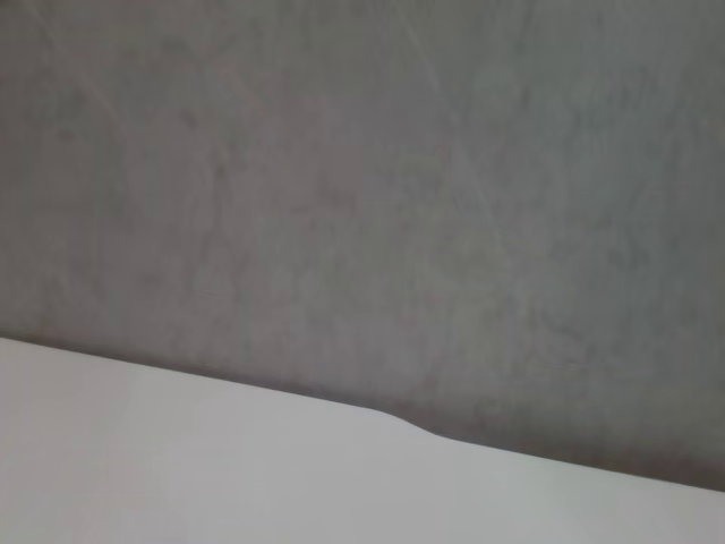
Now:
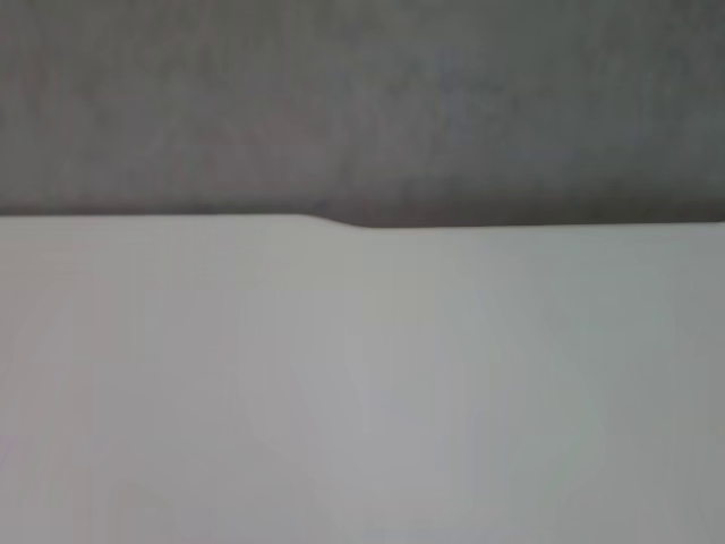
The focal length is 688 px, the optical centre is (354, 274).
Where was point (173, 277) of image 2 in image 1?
[265, 447]
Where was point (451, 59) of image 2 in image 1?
[537, 305]
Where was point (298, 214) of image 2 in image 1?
[376, 413]
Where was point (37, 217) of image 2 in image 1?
[152, 370]
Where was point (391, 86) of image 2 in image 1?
[482, 317]
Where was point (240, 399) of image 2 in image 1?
out of view
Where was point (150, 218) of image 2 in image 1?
[249, 390]
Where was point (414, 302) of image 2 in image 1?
[482, 518]
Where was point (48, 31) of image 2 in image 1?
[217, 221]
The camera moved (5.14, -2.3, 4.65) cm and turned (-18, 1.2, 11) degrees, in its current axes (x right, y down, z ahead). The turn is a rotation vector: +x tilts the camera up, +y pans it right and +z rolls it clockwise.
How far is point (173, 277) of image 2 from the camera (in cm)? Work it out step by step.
Same point in image 1: (265, 447)
Lens distortion: small
Corrected for the turn = (265, 447) rotated by (18, -1.2, -11) degrees = (267, 243)
Parallax in x = 267 - 173 = 94 px
Pixels from centre = 267 - 354 = -87 px
Depth = (focal length * move right - pixels from centre * move ahead) / parallax = (688 * 5.14 - (-87) * 4.65) / 94 = (3536.32 - (-404.55)) / 94 = 3940.87 / 94 = 41.9 cm
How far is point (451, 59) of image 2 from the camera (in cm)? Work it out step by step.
Same point in image 1: (537, 305)
Lens distortion: small
Corrected for the turn = (537, 305) rotated by (18, -1.2, -11) degrees = (511, 50)
Parallax in x = 511 - 451 = 60 px
Pixels from centre = 511 - 354 = 157 px
Depth = (focal length * move right - pixels from centre * move ahead) / parallax = (688 * 5.14 - 157 * 4.65) / 60 = (3536.32 - 730.05) / 60 = 2806.27 / 60 = 46.8 cm
